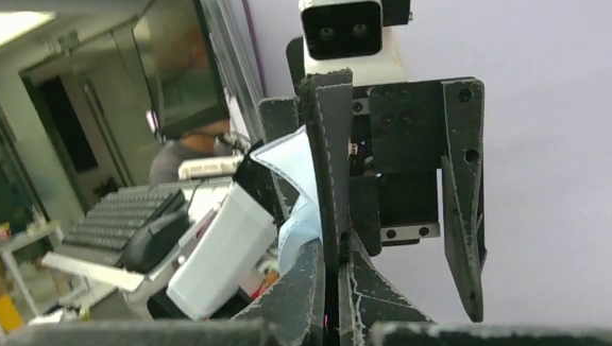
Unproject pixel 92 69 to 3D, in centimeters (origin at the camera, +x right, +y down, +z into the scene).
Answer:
(-237.1, -115.6, 534.6)

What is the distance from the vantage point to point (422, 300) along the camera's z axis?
745mm

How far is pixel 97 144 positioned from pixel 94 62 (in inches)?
36.81

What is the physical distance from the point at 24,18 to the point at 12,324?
10.475 ft

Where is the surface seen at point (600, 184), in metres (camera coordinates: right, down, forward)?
(0.392, 0.015, 0.580)

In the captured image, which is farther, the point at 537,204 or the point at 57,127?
the point at 57,127

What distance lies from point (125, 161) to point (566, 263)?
17.907 ft

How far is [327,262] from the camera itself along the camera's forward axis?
11.2cm

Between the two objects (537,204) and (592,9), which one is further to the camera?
(537,204)

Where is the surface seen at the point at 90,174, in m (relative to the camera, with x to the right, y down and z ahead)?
(-2.522, 0.024, 5.596)

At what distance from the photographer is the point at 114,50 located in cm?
524.8

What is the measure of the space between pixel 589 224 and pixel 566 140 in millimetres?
124

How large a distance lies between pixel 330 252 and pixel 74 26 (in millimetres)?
5968

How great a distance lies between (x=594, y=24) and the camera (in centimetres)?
53.1

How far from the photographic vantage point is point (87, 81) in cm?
539.3

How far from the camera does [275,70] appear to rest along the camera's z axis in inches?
28.86

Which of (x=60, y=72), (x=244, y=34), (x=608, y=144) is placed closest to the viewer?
(x=608, y=144)

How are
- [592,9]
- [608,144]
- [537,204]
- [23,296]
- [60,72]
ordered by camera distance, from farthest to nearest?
[60,72], [23,296], [537,204], [608,144], [592,9]

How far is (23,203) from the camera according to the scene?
5.322m

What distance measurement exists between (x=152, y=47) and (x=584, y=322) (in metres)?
0.791

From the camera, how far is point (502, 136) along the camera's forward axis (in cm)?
61.6

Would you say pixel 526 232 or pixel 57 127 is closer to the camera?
pixel 526 232

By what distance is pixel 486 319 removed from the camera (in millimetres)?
709
